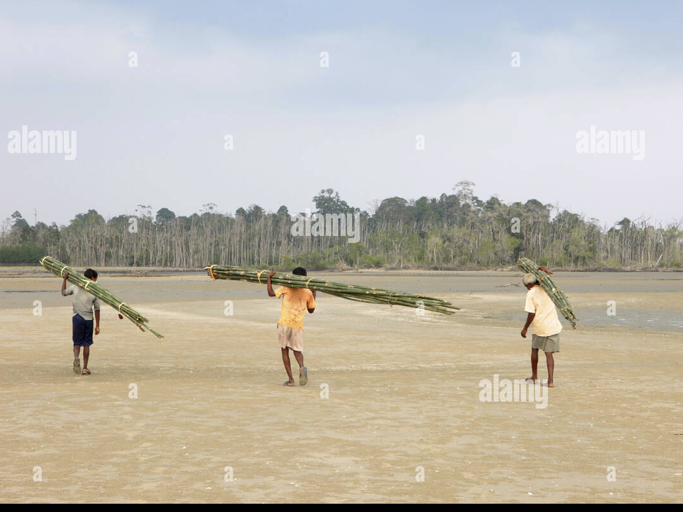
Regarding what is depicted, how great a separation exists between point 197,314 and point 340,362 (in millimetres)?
11399

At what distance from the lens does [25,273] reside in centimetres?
6153

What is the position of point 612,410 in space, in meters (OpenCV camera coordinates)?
(3.31, 1.89, 8.50)

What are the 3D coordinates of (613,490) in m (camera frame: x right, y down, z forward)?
(2.07, 1.79, 5.29)

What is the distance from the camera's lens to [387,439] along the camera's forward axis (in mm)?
6947

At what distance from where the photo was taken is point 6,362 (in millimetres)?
12537

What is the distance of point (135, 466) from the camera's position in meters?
5.83

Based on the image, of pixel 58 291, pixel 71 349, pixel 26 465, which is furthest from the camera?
pixel 58 291

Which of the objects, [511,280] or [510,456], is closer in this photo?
[510,456]

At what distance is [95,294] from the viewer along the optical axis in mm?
10949

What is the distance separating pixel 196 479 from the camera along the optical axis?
548 cm

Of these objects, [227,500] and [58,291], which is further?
[58,291]

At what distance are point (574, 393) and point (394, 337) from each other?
7.72m

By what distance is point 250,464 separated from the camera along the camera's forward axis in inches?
235

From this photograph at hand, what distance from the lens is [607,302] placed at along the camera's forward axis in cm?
2983

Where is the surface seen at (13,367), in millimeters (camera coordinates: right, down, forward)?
(-5753, 1956, 11922)

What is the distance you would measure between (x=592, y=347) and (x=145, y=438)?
1128 cm

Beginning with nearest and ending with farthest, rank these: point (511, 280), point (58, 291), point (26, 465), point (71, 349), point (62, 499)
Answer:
point (62, 499) → point (26, 465) → point (71, 349) → point (58, 291) → point (511, 280)

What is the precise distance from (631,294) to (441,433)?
31.7m

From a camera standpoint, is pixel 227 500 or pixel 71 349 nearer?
pixel 227 500

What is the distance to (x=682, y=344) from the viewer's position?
52.2ft

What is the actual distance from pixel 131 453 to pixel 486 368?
743cm

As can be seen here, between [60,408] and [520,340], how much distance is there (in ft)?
36.5
